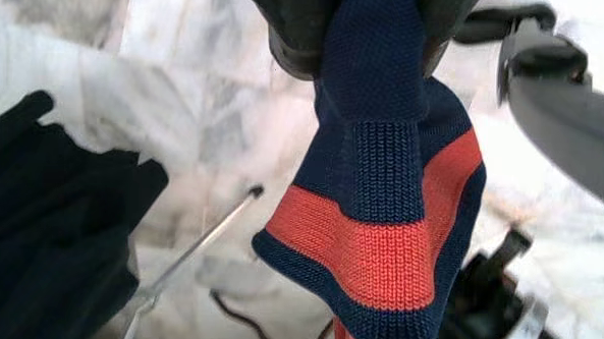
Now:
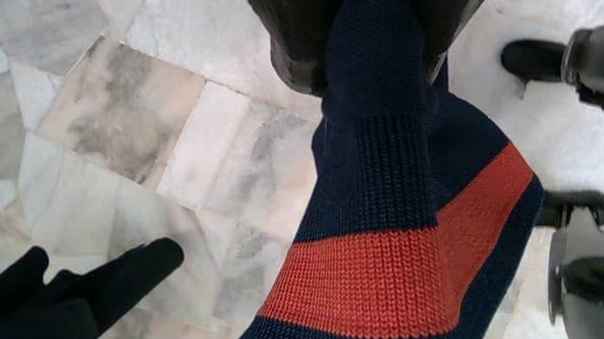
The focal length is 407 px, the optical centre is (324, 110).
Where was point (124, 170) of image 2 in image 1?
[79, 37]
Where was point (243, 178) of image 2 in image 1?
[207, 30]
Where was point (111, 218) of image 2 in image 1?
[79, 88]
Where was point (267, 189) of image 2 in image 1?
[232, 39]
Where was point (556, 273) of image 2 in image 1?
[504, 66]
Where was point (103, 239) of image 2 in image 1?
[76, 109]
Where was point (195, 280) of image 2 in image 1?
[176, 133]
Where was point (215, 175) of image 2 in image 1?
[177, 30]
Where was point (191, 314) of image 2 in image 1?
[179, 163]
